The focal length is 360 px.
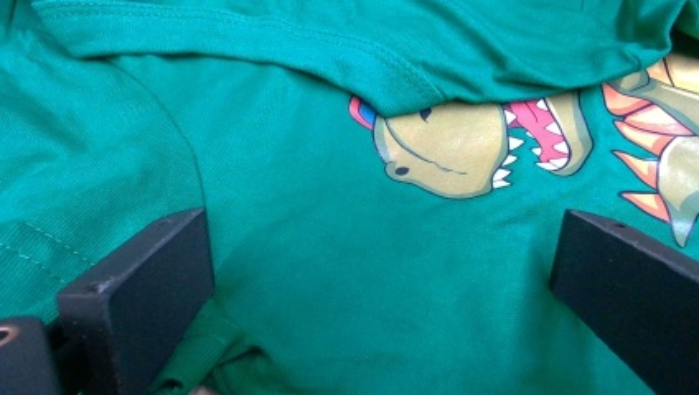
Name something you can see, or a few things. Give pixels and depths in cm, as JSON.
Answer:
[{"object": "fabric", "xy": [379, 247], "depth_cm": 8.9}]

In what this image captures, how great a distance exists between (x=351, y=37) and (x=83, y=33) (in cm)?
9.0

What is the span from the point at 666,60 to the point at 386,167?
0.385ft

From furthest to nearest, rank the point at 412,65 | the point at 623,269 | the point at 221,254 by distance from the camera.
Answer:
1. the point at 412,65
2. the point at 221,254
3. the point at 623,269

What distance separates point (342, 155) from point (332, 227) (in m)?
0.023

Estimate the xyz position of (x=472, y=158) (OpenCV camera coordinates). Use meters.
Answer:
(0.036, -0.011, 0.104)

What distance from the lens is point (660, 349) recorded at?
0.060 meters

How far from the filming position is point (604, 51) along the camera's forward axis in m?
0.121

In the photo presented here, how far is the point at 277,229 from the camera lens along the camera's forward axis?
91 millimetres

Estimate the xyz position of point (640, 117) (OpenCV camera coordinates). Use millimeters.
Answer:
(97, -27, 119)

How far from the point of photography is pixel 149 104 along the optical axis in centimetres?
10.9

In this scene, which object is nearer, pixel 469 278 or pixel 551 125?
pixel 469 278

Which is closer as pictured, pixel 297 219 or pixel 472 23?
pixel 297 219

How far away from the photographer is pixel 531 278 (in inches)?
3.25

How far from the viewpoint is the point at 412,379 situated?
75 mm

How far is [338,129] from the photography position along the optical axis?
0.107 meters

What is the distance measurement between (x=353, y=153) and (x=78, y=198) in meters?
0.070

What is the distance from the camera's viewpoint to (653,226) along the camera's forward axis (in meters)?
0.093
